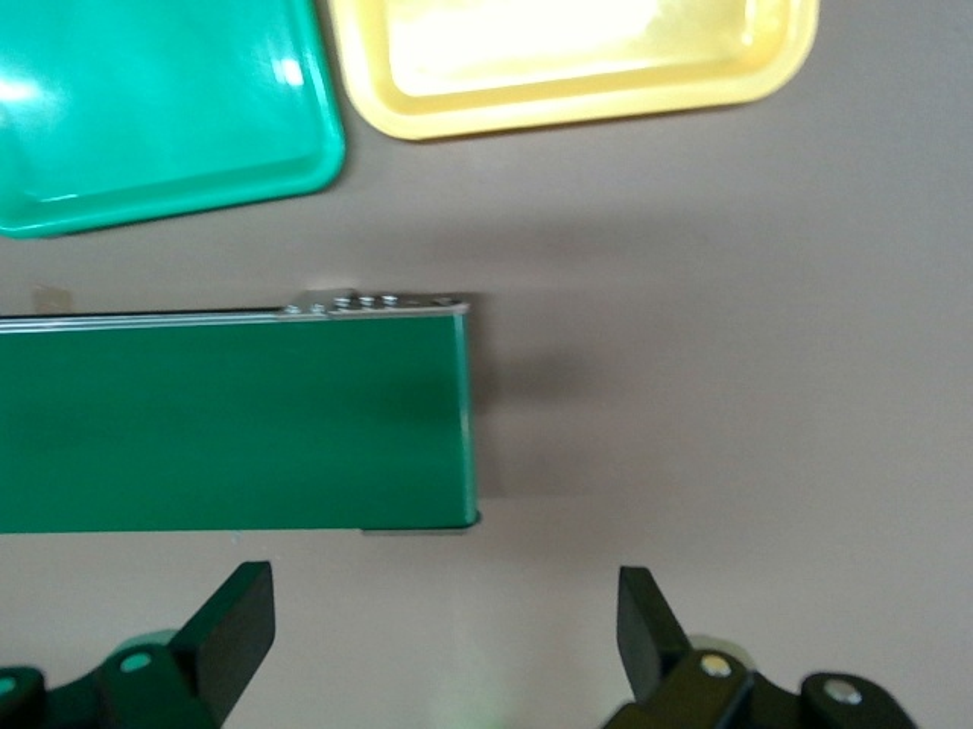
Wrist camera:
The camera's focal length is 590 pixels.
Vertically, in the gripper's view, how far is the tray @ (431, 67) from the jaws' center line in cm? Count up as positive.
+22.0
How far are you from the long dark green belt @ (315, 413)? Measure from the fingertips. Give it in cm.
23.5
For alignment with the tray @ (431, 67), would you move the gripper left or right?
left
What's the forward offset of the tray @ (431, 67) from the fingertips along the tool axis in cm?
22.4
